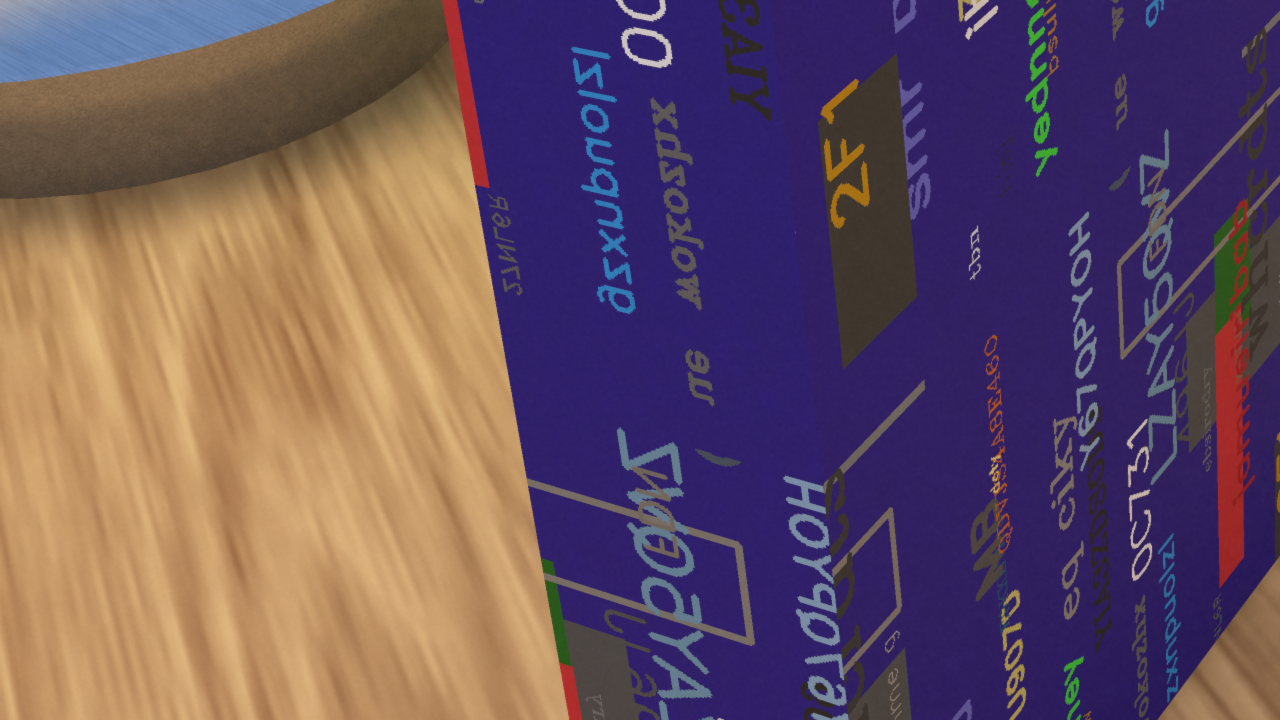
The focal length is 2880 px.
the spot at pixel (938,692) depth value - 17.1 in.
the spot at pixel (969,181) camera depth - 15.9 in.
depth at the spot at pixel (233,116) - 28.4 in.
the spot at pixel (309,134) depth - 29.4 in.
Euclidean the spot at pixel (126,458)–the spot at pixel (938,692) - 9.9 in.
